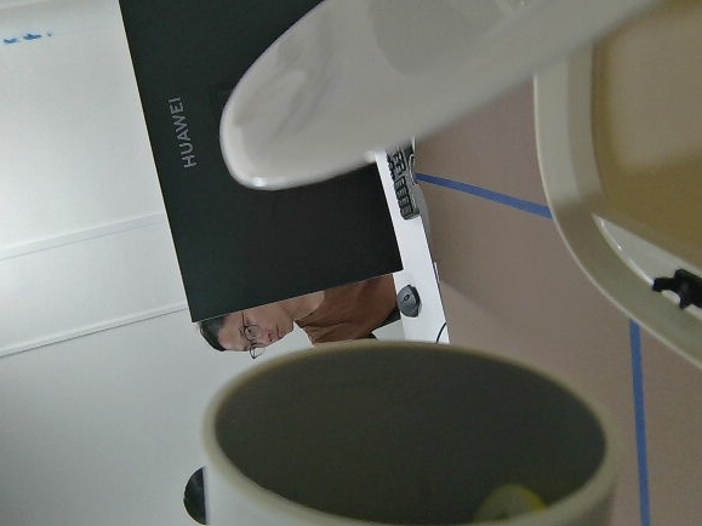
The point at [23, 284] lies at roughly 2467 millimetres from the camera.
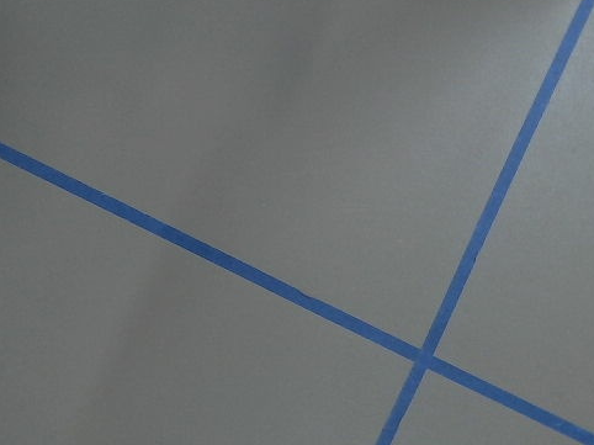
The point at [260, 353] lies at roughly 401 millimetres from the camera.
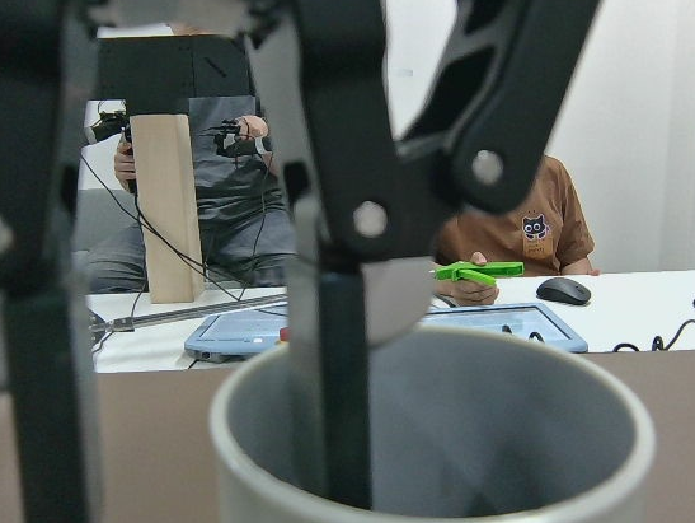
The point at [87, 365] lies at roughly 99 millimetres from the camera.
